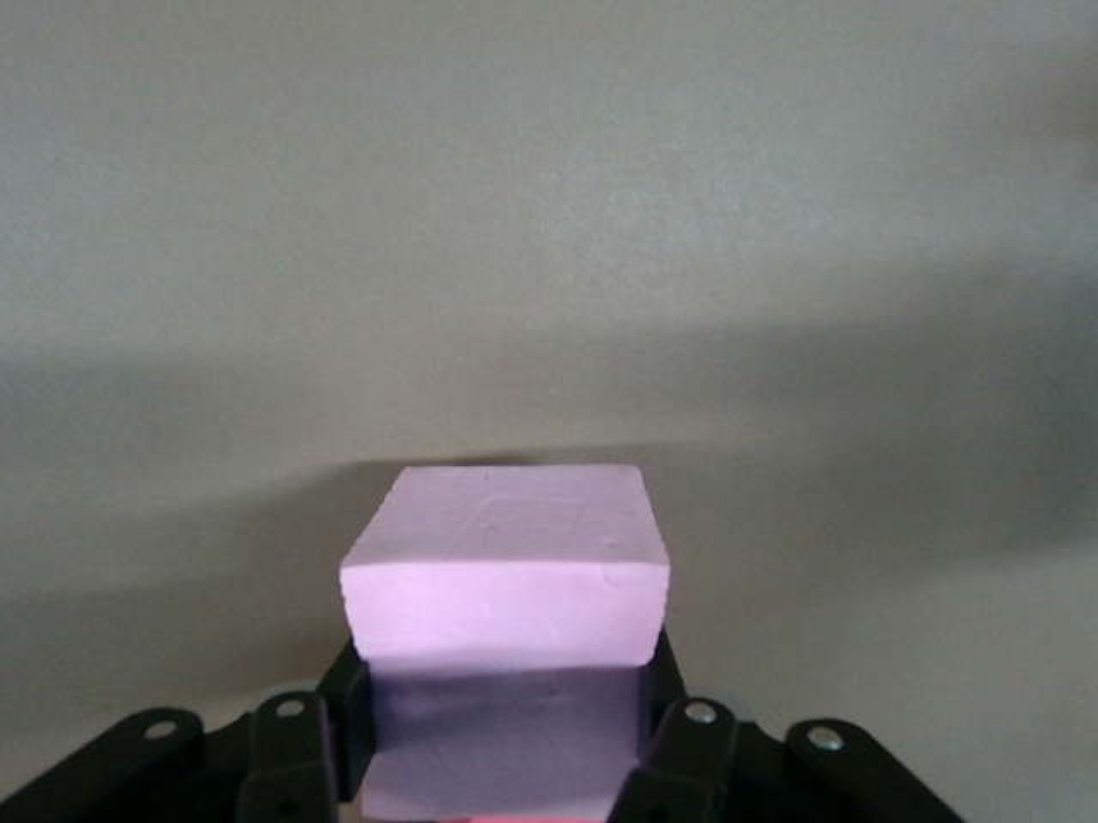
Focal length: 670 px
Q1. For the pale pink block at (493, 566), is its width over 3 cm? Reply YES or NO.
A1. YES.

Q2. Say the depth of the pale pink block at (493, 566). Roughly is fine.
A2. That's 5 in.

